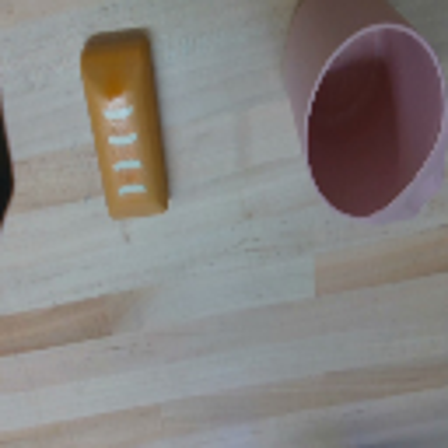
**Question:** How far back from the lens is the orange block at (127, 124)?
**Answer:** 11.9 in.

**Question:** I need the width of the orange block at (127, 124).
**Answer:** 1.8 in.

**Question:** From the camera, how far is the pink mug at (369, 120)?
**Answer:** 12.3 in.

